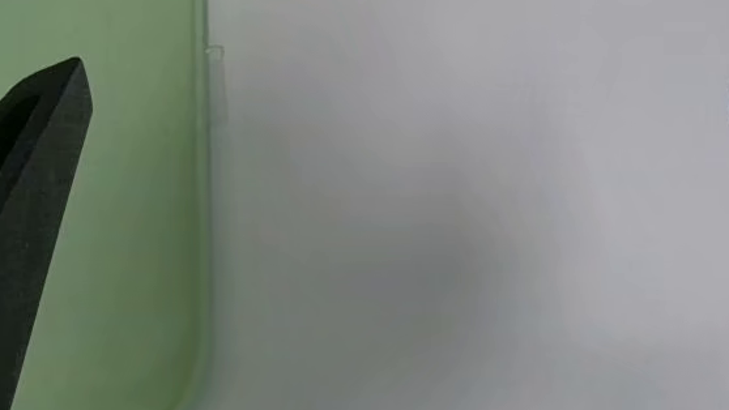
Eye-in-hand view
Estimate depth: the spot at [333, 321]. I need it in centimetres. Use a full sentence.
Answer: The spot at [333, 321] is at a depth of 28.2cm.
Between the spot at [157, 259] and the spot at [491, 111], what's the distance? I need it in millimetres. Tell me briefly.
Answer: Straight-line distance, the spot at [157, 259] to the spot at [491, 111]: 126mm.
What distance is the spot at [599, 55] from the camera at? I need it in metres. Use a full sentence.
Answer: In camera coordinates, the spot at [599, 55] has a depth of 0.287m.
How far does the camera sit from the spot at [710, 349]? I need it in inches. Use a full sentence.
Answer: In this image, the depth of the spot at [710, 349] is roughly 10.3in.
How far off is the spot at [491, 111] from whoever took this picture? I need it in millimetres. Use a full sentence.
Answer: From the viewpoint of this photo, the spot at [491, 111] is 289mm away.
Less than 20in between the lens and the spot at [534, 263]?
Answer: Yes
